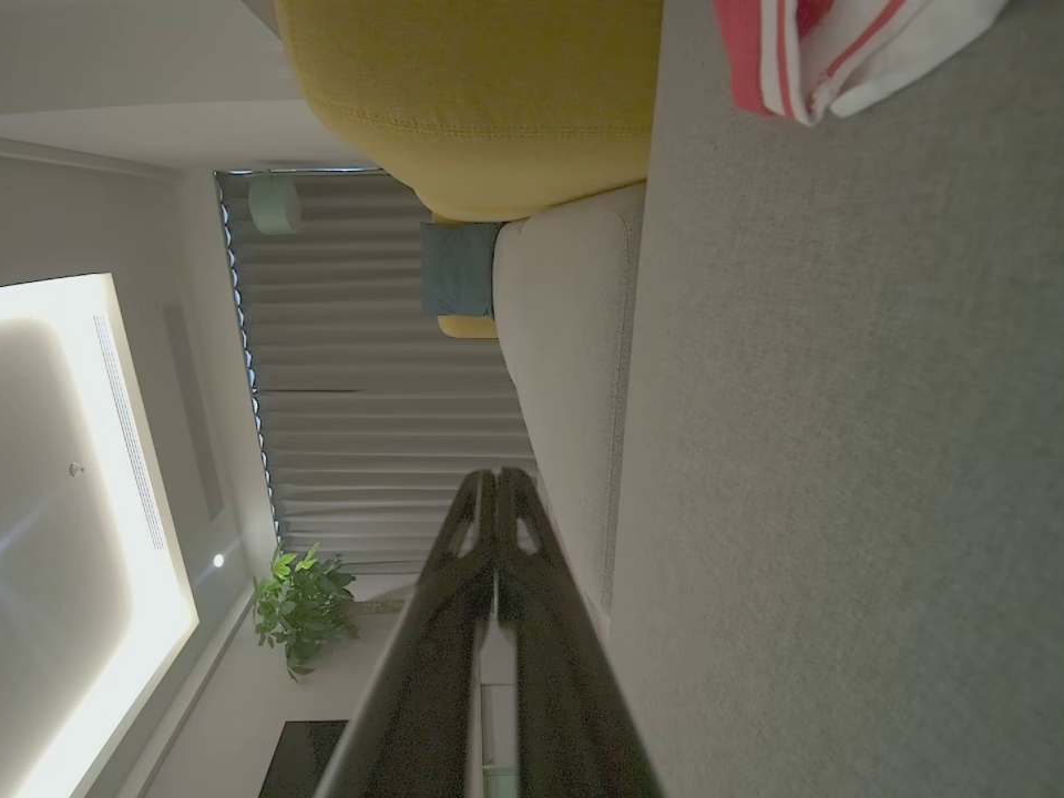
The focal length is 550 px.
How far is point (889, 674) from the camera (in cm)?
15.4
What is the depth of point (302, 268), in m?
3.593
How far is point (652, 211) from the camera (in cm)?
35.0
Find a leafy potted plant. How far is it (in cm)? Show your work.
Pixel: (304, 604)
Opposite edges: (258, 639), (342, 572)
Apparent size = √((342 − 258)² + (639 − 572)²) = 107 px
True size ≈ 71.4 cm
Depth = focal length × true size ÷ apparent size = 550 × 71.4 ÷ 107 = 367.0 cm
